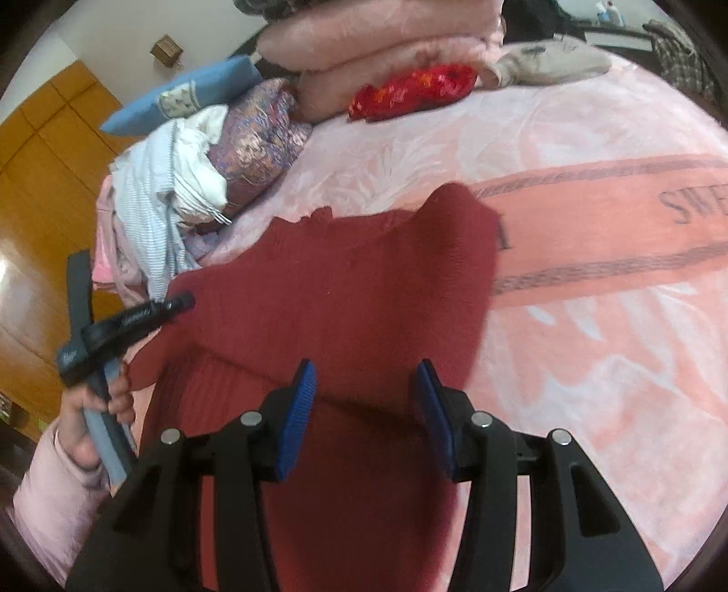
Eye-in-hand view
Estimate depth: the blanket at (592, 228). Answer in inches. Roughly 6.4 in
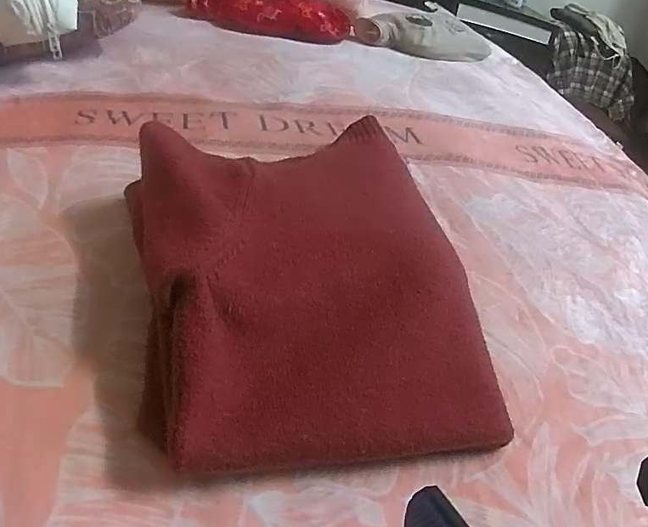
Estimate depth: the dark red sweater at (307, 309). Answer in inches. Roughly 12.6 in
